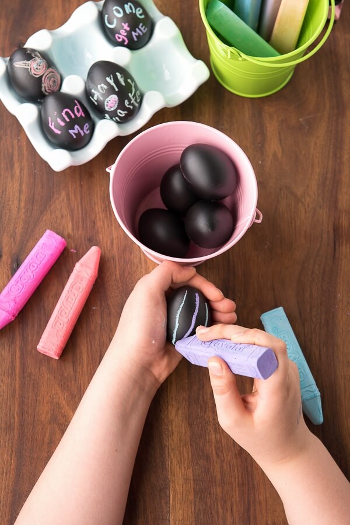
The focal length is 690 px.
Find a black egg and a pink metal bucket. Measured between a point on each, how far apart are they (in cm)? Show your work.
Black egg: pixel (112, 91), depth ≈ 58.9 cm
Pink metal bucket: pixel (151, 171), depth ≈ 61.3 cm
Difference across the image ≈ 7.2 cm
Depth difference = 61.3 − 58.9 = 2.4 cm
Total distance = √(difference across the image² + depth difference²) = √(7.2² + 2.4²) = 7.6 cm
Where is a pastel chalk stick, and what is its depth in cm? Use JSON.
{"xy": [296, 355], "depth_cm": 59.3}
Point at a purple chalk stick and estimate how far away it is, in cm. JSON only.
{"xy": [230, 355], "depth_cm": 47.8}
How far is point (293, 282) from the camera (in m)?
0.617
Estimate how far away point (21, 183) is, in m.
0.629
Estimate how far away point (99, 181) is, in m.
0.631
